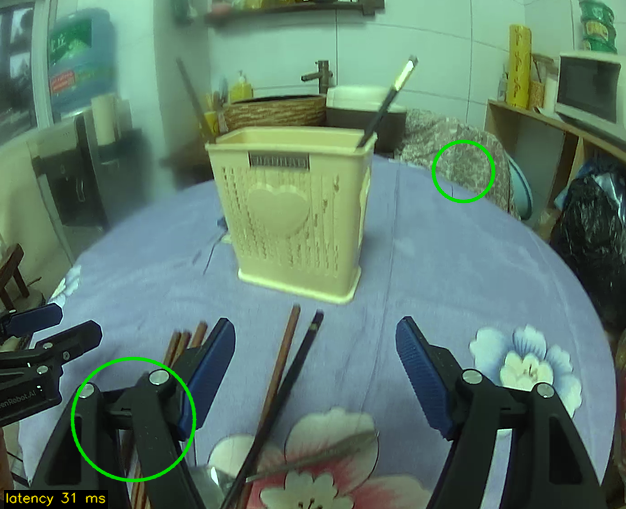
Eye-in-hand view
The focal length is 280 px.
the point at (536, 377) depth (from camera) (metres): 0.18
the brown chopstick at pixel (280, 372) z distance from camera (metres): 0.21
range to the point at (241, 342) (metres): 0.24
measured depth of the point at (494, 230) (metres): 0.37
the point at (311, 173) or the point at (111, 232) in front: point at (311, 173)
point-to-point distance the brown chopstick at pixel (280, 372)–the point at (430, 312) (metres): 0.16
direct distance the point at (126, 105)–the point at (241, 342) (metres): 1.04
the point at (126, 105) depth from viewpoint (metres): 0.76
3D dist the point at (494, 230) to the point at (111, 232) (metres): 0.65
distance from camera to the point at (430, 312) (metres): 0.26
